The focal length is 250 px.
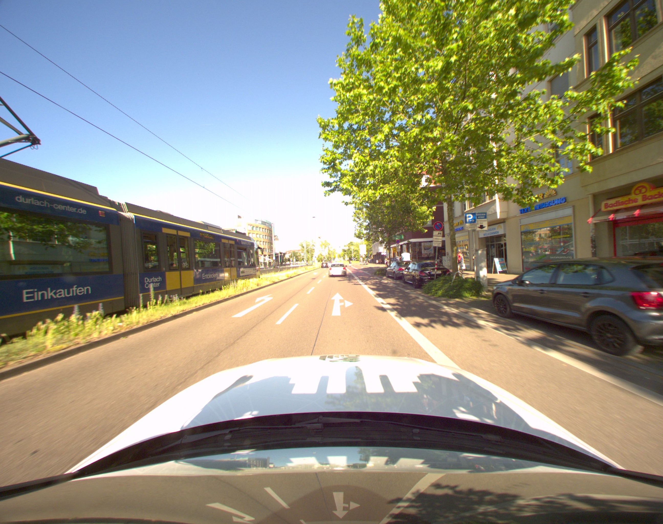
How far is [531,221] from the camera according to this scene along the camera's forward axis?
569 inches

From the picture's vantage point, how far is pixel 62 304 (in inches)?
206

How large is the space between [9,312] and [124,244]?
2780 millimetres

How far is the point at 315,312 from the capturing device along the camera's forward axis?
723cm

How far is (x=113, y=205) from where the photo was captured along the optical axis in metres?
6.76

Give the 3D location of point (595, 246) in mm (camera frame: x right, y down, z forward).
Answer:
(11339, -603, 10849)

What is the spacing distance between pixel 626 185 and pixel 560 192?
326 centimetres

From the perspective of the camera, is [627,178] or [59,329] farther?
[627,178]

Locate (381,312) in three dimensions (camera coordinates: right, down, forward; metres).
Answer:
(1.30, 1.48, 7.10)

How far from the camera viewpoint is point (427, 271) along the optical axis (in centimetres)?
1240

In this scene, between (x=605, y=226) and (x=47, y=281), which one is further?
(x=605, y=226)

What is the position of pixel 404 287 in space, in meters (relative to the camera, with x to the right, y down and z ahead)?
(3.86, 1.51, 13.97)

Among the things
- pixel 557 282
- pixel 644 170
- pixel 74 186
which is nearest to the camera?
pixel 557 282

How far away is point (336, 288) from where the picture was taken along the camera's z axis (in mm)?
13295

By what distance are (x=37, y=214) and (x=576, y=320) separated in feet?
33.9

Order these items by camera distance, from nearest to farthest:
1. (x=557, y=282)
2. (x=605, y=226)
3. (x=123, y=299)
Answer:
(x=557, y=282)
(x=123, y=299)
(x=605, y=226)

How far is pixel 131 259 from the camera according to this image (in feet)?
22.8

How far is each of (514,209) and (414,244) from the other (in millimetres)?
22731

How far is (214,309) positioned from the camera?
813cm

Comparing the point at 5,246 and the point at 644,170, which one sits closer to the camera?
the point at 5,246

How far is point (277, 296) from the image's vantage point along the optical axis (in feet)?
35.2

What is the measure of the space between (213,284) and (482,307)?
10834 mm

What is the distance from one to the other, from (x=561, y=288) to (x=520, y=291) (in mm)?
1020
